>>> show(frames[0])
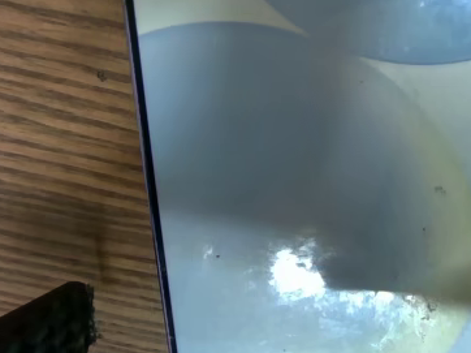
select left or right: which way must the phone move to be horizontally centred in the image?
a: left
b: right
a: left

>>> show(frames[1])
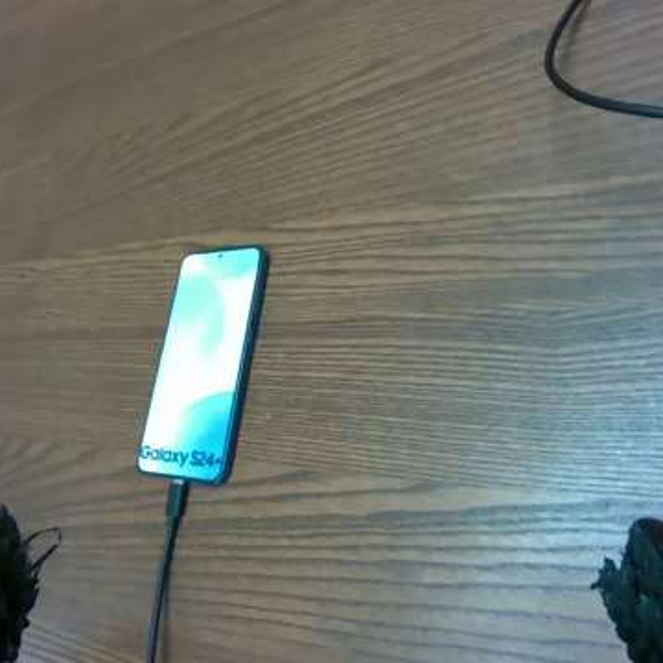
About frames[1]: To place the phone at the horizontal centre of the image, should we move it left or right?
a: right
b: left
a: right

